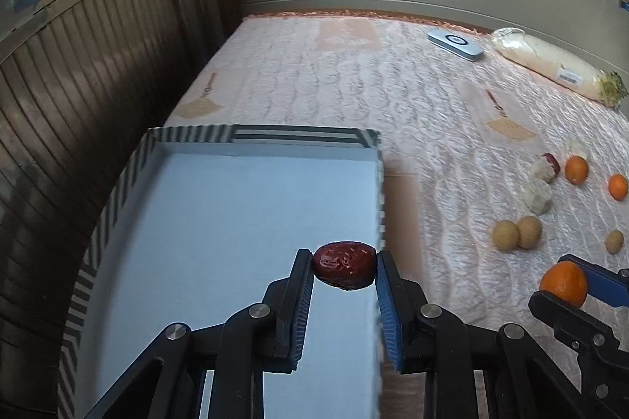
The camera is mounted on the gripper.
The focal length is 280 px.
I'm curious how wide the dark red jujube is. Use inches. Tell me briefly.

Somewhere near 1.0in.

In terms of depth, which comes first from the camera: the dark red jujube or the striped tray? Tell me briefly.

The dark red jujube is nearer.

